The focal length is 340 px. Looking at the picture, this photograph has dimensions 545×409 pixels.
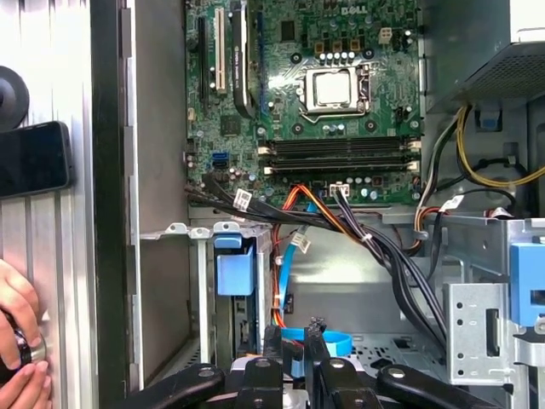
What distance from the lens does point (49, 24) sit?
406mm

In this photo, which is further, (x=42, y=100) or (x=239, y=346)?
(x=42, y=100)

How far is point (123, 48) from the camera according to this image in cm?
21.5

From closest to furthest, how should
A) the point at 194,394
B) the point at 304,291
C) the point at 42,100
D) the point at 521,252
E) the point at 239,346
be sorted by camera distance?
the point at 194,394 < the point at 521,252 < the point at 239,346 < the point at 304,291 < the point at 42,100

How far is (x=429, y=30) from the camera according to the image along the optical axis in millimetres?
336

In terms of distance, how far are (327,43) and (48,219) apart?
0.380 m

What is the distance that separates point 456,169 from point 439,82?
9.0cm

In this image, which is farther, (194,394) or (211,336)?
(211,336)

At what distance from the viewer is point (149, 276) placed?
0.279 metres

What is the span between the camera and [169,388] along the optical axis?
0.312 feet

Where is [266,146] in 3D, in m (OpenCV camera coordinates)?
(-0.007, -0.064, 0.348)

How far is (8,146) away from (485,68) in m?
0.495

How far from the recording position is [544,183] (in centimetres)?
32.2

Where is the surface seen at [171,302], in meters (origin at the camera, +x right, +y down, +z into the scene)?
(-0.097, 0.089, 0.321)

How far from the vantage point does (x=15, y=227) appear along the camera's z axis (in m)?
0.410

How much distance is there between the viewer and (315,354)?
0.407 ft

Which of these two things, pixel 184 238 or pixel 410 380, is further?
pixel 184 238

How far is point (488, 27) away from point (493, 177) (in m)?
0.169

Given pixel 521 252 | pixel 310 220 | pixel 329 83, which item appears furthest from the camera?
pixel 329 83

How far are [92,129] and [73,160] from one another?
0.225 metres

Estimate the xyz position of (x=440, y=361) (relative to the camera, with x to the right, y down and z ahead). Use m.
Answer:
(0.118, 0.108, 0.234)

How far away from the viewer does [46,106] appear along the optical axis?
40.4 centimetres

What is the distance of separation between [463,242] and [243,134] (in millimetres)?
232
